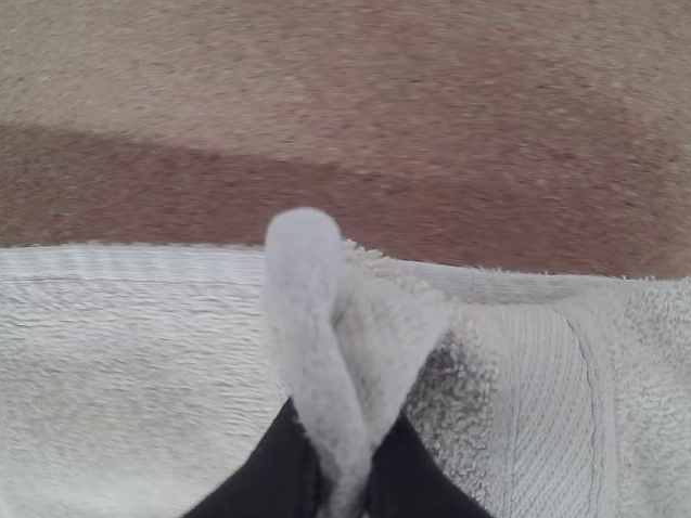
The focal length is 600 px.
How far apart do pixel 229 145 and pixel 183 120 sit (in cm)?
1.5

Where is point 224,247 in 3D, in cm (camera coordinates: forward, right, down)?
(15.5, -3.2, -0.3)

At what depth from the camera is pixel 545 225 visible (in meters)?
0.154

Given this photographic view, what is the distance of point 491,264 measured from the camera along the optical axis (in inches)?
6.12

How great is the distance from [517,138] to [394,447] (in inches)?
4.21

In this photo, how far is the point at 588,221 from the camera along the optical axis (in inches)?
6.07

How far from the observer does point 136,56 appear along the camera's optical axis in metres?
0.150

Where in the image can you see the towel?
[119, 368]

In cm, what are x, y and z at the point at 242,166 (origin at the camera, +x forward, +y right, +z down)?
(15.3, -2.7, -2.4)

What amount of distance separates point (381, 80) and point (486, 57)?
30mm

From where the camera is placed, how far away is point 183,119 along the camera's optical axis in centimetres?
15.2

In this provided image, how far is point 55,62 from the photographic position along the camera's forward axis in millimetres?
149

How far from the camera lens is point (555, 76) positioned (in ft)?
0.493

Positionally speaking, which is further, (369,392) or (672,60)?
(672,60)

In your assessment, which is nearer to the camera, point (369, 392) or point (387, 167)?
point (369, 392)

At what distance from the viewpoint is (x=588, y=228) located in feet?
0.506

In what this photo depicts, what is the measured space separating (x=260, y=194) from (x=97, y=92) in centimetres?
5.8
